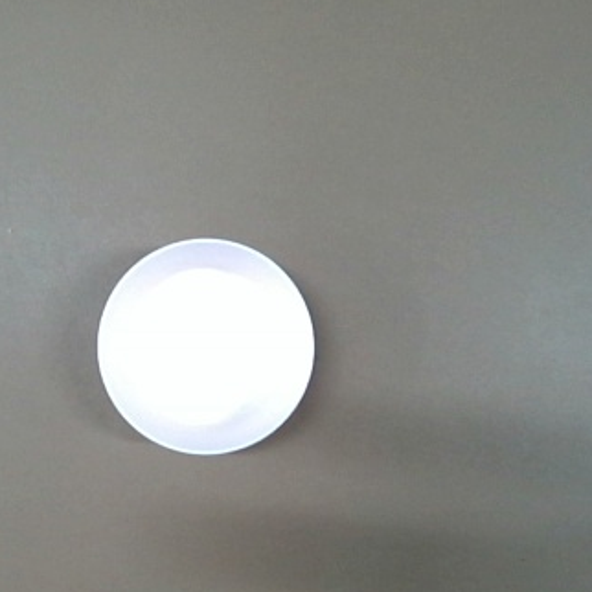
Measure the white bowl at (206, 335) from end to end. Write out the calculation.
Real size ≈ 12.1 cm
Edge pixels: (98, 346), (313, 346)
Size in the image = 313 − 98 = 215 px
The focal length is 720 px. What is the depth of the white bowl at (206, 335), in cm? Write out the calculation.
Depth = focal length × real size / size in the image = 720 × 12.1 / 215 = 40.5 cm
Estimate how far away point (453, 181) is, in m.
0.427
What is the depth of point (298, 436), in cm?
44.0
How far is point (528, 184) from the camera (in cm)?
42.6
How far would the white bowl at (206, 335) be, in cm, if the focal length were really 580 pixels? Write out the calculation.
Depth = focal length × real size / size in the image = 580 × 12.1 / 215 = 32.6 cm
